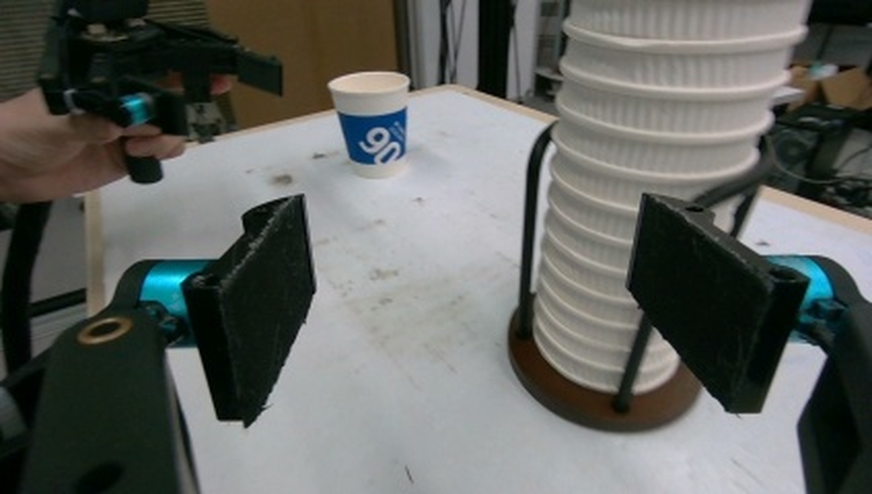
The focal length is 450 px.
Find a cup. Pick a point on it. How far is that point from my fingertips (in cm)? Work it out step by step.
Where the fingertips would meet: at (470, 280), depth: about 11.2 cm
Cup: at (379, 138), depth: about 44.2 cm
Forward = object depth - fingertip depth = 44.2 - 11.2 = 33.0 cm
Right of the fingertips: about -6.4 cm
Down from the fingertips: about -11.6 cm
Total distance = sqrt(forward^2 + right^2 + down^2) = sqrt(33.0^2 + (-6.4)^2 + (-11.6)^2) = 35.6 cm
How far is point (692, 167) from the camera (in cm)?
15.4
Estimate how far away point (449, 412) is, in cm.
23.0
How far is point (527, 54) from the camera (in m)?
2.39
